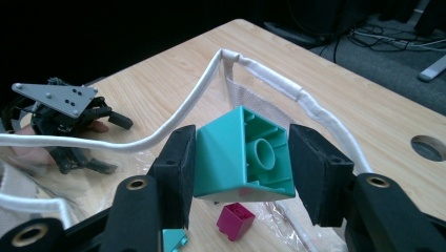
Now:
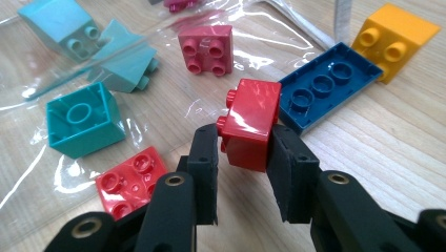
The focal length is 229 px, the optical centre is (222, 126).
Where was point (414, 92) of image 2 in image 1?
out of view
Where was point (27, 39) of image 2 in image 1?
hidden
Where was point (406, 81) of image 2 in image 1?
out of view
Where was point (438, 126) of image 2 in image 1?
out of view
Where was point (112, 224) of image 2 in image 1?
on the gripper
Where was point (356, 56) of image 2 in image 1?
out of view
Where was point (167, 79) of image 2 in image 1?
out of view
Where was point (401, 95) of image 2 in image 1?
out of view
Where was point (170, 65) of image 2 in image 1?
out of view
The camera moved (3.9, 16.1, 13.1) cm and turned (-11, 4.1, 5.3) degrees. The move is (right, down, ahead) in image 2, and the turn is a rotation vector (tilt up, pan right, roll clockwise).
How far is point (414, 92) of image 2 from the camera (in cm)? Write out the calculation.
Same point in image 1: out of view, so can't triangulate
Estimated depth ~ 13.9 cm
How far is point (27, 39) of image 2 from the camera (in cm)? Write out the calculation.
Same point in image 1: hidden, so can't triangulate
Estimated depth ~ 19.0 cm
